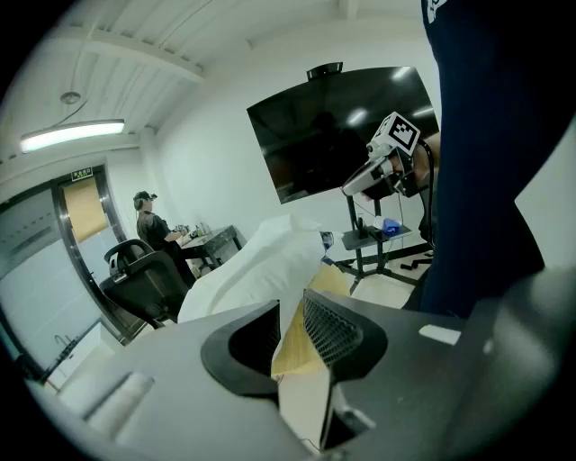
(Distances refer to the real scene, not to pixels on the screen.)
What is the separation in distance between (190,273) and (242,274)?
153.9 centimetres

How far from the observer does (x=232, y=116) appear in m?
1.160

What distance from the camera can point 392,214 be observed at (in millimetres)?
1173

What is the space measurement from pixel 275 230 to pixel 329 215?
2.980ft

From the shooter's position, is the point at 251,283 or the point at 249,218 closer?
the point at 251,283

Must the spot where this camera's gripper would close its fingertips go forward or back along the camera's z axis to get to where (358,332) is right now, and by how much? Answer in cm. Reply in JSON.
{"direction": "back", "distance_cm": 5.1}

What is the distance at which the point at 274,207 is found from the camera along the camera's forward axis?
4.742 feet

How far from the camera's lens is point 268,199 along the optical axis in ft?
4.674

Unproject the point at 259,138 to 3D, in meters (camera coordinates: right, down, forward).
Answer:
(-0.197, -0.573, 0.780)

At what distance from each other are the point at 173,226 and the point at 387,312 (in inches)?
101.21

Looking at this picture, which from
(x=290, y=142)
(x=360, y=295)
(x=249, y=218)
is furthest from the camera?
(x=249, y=218)

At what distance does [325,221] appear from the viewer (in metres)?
1.371

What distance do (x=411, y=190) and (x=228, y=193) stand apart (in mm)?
1660

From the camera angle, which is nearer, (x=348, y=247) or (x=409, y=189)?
(x=409, y=189)

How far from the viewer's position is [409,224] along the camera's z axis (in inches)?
45.54

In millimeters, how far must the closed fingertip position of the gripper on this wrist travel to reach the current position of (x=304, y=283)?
321

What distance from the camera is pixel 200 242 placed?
4.417ft

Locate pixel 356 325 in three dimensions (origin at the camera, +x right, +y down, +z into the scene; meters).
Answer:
(0.037, 0.056, 0.062)

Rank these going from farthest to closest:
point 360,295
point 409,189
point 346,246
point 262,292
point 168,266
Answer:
point 360,295, point 346,246, point 168,266, point 262,292, point 409,189

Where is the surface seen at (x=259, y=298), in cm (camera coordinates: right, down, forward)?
(-7.3, 17.2, 29.9)

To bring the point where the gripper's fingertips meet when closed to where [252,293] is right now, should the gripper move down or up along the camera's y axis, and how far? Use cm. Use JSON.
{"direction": "down", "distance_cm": 11.3}

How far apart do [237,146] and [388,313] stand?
164.5 cm

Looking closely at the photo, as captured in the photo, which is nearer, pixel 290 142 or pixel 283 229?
pixel 283 229

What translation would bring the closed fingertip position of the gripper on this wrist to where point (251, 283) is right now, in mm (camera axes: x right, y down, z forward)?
(-111, 98, 230)

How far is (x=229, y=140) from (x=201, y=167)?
543mm

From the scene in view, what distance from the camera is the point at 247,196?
4.829ft

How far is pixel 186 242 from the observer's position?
1697 mm
